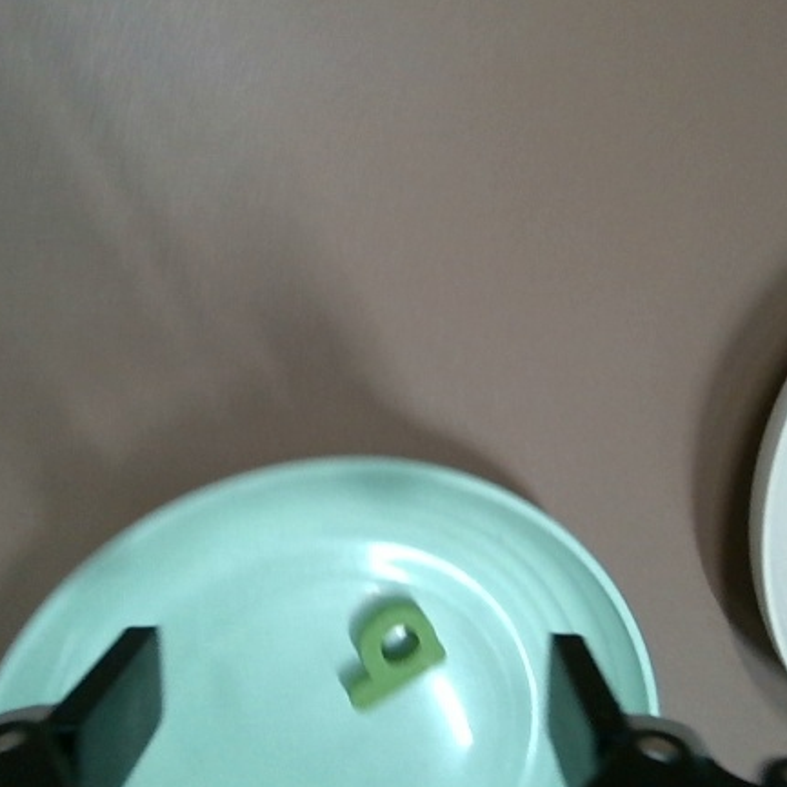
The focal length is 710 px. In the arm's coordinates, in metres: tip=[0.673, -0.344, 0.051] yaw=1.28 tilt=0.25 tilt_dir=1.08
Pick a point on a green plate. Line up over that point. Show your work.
Green plate: pixel (355, 613)
Spot straight below the gripper: (325, 589)
Error right in the picture: about 0.009 m
Error up in the picture: about -0.009 m
Picture right, in the arm's axes = (cos(yaw), sin(yaw)) = (cos(1.28), sin(1.28)) = (0.287, 0.958)
Picture up, in the arm's axes = (-sin(yaw), cos(yaw)) = (-0.958, 0.287)
Move = error right * picture right + error up * picture up = 0.009 * (0.287, 0.958) + (-0.009) * (-0.958, 0.287) = (0.011, 0.006) m
Goal = tip + move = (0.673, -0.344) + (0.011, 0.006) = (0.684, -0.338) m
Distance to move = sqrt(0.011^2 + 0.006^2) = 0.013 m
Already lined up (within 0.02 m)? 0.013 < 0.02, so yes
